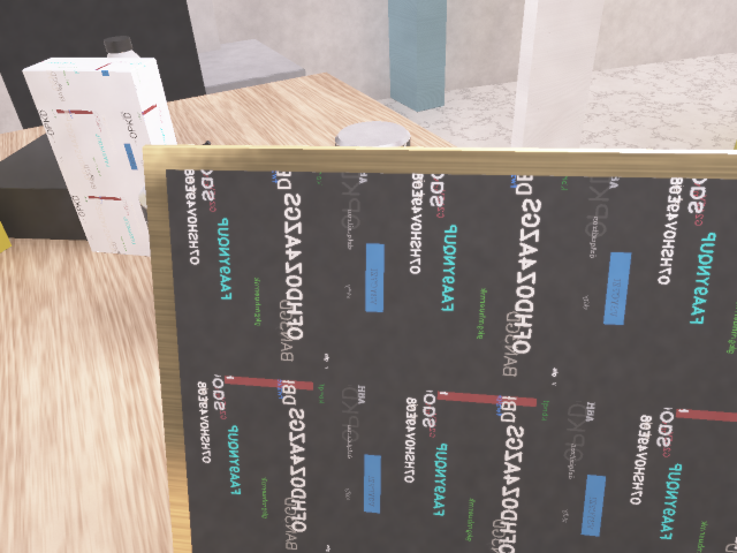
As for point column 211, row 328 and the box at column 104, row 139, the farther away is the box at column 104, row 139.
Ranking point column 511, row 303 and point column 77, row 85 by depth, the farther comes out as point column 77, row 85.
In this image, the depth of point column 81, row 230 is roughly 54.0 centimetres.
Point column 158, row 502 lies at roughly 31.0 centimetres from the camera.
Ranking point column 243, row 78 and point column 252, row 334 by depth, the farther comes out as point column 243, row 78.
